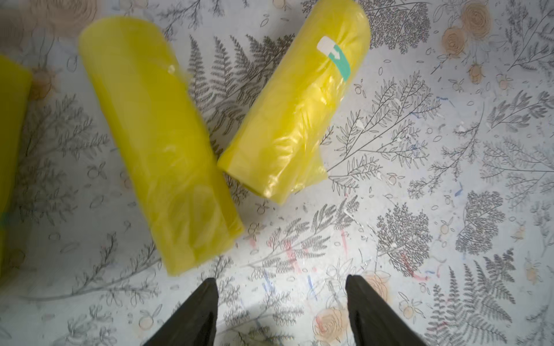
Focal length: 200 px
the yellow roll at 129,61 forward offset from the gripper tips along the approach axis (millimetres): 53
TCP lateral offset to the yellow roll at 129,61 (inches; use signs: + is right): -3.1
